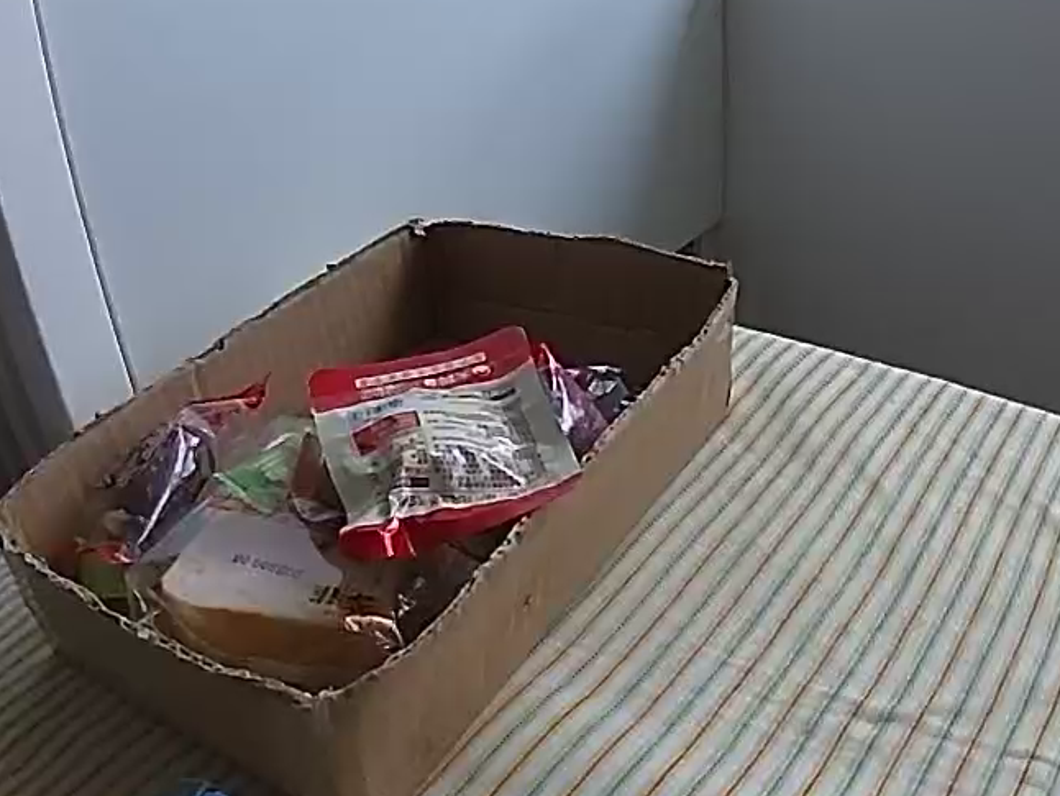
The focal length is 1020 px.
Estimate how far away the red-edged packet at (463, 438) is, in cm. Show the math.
True size: about 7.5 cm
Edge pixels: (328, 472), (564, 413)
Size in the image = sqrt((564 - 328)^2 + (472 - 413)^2) = 243 px
Depth = focal length * true size / size in the image = 1020 * 7.5 / 243 = 31.5 cm
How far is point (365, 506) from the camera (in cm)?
28.7
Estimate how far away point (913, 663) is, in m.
0.313
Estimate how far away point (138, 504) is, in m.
0.303
